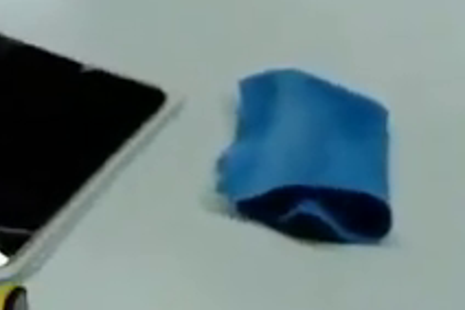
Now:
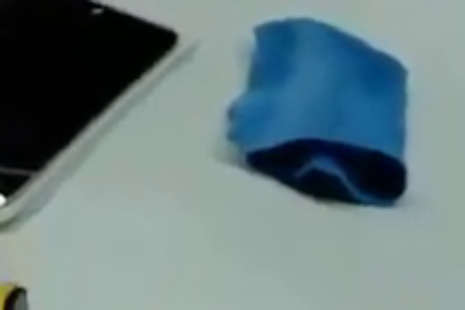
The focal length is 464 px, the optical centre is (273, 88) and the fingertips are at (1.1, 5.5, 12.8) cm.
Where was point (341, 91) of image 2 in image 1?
[323, 137]
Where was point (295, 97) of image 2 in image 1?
[279, 146]
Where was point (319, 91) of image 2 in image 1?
[302, 138]
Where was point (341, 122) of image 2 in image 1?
[324, 166]
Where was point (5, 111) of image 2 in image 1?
[4, 173]
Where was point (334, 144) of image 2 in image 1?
[319, 188]
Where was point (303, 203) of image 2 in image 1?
[292, 246]
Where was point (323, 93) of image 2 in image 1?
[306, 140]
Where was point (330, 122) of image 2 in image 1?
[314, 167]
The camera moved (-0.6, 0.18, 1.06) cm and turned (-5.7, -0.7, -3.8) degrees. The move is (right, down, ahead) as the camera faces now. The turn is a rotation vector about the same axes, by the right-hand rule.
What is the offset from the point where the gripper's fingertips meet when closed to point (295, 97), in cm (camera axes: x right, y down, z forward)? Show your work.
Match in image 1: (279, 146)
Lens distortion: small
Without the rotation = (279, 146) rotated by (5.7, 0.7, 3.8) degrees = (282, 100)
Shift in x = 282 − 295 = -13 px
Pixels from centre = 282 − 273 = 9 px
Depth = (focal length × move right − pixels from centre × move ahead) ÷ shift = (464 × (-0.6) − 9 × 1.06) ÷ (-13) = (-278.4 − 9.54) ÷ (-13) = -287.94 ÷ (-13) = 22.1 cm
Right of the camera = (x − centre x) × depth ÷ focal length = (295 − 273) × 22.1 ÷ 464 = 1.0 cm
Down from the camera = (y − centre y) × depth ÷ focal length = (97 − 88) × 22.1 ÷ 464 = 0.4 cm
Offset = (right, down, depth) − fingertips = (1.0, 0.4, 22.1) − (1.1, 5.5, 12.8) = (-0.1, -5.1, 9.3) cm
Is that point where the fingertips would close? no
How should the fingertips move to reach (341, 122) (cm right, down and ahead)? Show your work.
Match in image 1: (324, 166)
Lens distortion: small
Without the rotation = (324, 166) rotated by (5.7, 0.7, 3.8) degrees = (325, 123)
Shift in x = 325 − 341 = -16 px
Pixels from centre = 325 − 273 = 52 px
Depth = (focal length × move right − pixels from centre × move ahead) ÷ shift = (464 × (-0.6) − 52 × 1.06) ÷ (-16) = (-278.4 − 55.12) ÷ (-16) = -333.52 ÷ (-16) = 20.8 cm
Right of the camera = (x − centre x) × depth ÷ focal length = (341 − 273) × 20.8 ÷ 464 = 3.0 cm
Down from the camera = (y − centre y) × depth ÷ focal length = (122 − 88) × 20.8 ÷ 464 = 1.5 cm
Offset = (right, down, depth) − fingertips = (3.0, 1.5, 20.8) − (1.1, 5.5, 12.8) = (1.9, -4.0, 8.0) cm
Is that point where the fingertips would close? no
